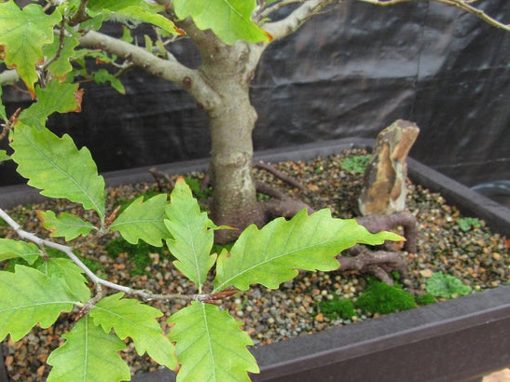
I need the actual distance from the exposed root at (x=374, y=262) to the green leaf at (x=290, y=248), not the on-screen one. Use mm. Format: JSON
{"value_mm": 154}
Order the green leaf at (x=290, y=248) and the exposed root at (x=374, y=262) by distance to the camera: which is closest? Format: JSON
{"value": "green leaf"}
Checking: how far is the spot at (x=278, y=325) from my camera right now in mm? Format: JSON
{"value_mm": 387}
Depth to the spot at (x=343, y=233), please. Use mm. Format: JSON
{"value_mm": 274}
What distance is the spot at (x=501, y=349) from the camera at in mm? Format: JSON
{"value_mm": 407}
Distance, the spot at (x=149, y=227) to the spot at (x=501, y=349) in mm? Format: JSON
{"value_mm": 258}
